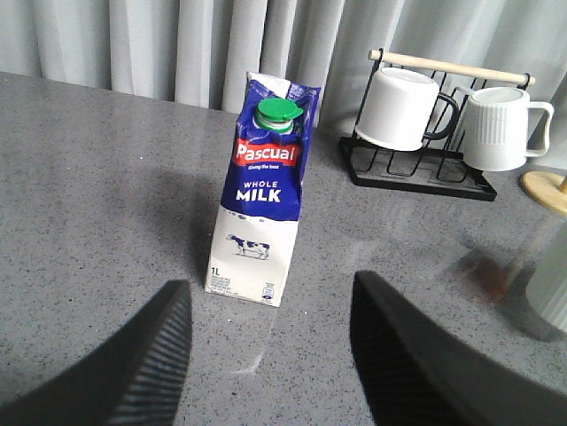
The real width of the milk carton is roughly 6cm.
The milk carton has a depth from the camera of 35cm.
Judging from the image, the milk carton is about 21cm long.
